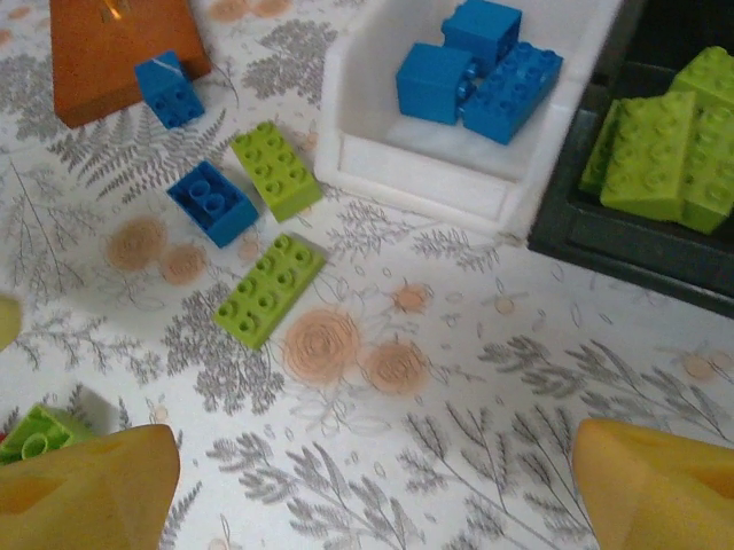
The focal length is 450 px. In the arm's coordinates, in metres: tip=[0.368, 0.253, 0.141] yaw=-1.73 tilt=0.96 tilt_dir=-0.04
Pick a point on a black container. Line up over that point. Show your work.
Black container: at (684, 264)
Spot straight below the gripper: (420, 488)
Offset right in the image ≈ 0.120 m
Offset up in the image ≈ 0.079 m
Image right, in the arm's axes = (cos(yaw), sin(yaw)) = (cos(-1.73), sin(-1.73)) = (-0.159, -0.987)
Image up, in the arm's axes = (-sin(yaw), cos(yaw)) = (0.987, -0.159)
Move = offset right × image right + offset up × image up = 0.120 × (-0.159, -0.987) + 0.079 × (0.987, -0.159) = (0.059, -0.131) m
Goal = tip + move = (0.368, 0.253) + (0.059, -0.131) = (0.427, 0.122) m
Distance to move = √(0.059² + (-0.131)²) = 0.144 m
Lined up before moving (within 0.02 m)? 0.144 ≥ 0.02, so no
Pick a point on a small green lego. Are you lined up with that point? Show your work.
Small green lego: at (289, 188)
Spot straight below the gripper: (420, 488)
Offset right in the image ≈ -0.064 m
Offset up in the image ≈ 0.160 m
Image right, in the arm's axes = (cos(yaw), sin(yaw)) = (cos(-1.73), sin(-1.73)) = (-0.159, -0.987)
Image up, in the arm's axes = (-sin(yaw), cos(yaw)) = (0.987, -0.159)
Move = offset right × image right + offset up × image up = -0.064 × (-0.159, -0.987) + 0.160 × (0.987, -0.159) = (0.168, 0.038) m
Goal = tip + move = (0.368, 0.253) + (0.168, 0.038) = (0.536, 0.291) m
Distance to move = √(0.168² + 0.038²) = 0.172 m
Lined up (within 0.02 m)? 0.172 ≥ 0.02, so no
